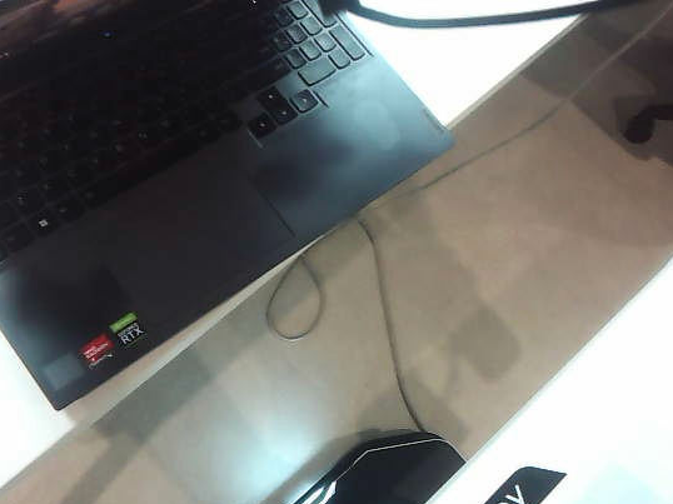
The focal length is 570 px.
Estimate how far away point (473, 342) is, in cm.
126.8
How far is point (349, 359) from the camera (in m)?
1.212
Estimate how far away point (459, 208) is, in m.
1.372
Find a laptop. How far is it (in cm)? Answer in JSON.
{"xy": [113, 161], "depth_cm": 41.0}
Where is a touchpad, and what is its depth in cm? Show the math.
Location: (195, 225)
Endpoints: (116, 278), (257, 191)
Size in pixels = sqrt((257 - 116)^2 + (278 - 191)^2) = 166 px
Physical size: about 11.8 cm
Depth = focal length * physical size / size in pixels = 570 * 11.8 / 166 = 40.5 cm
